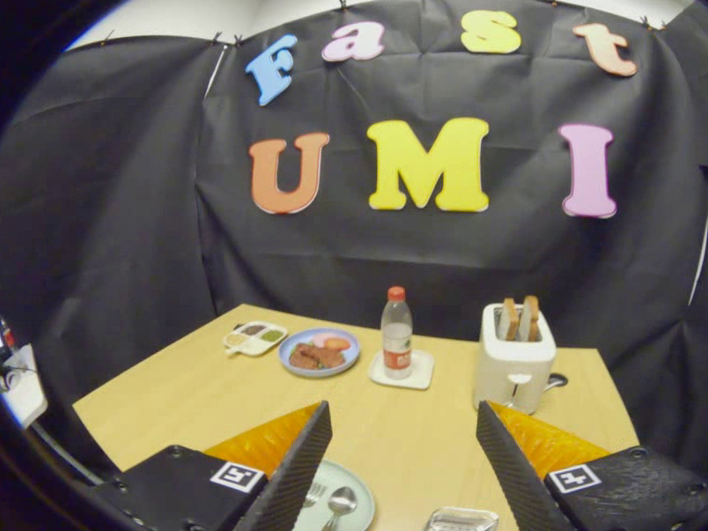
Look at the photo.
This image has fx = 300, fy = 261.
1. For the white toaster near (513,366) and the small divided dish near (256,337), which is farther from the camera?
The small divided dish
2. what depth is the spot at (623,161) at
Answer in inches.
Approximately 19.9 inches
3. What is the depth value of the table near (180,398)? Answer in inches.
Approximately 20.2 inches
4. How far is the bottle near (398,332) to the spot at (203,427)? Answer in inches.
Approximately 17.9 inches
5. distance from camera to the bottle near (398,332)? Answer in inches.
Approximately 21.8 inches
6. What's the distance to the spot at (203,427) from the camera position? Answer in inches.
Approximately 16.9 inches
7. What's the depth to the spot at (432,236)? Answer in inches.
Approximately 31.7 inches
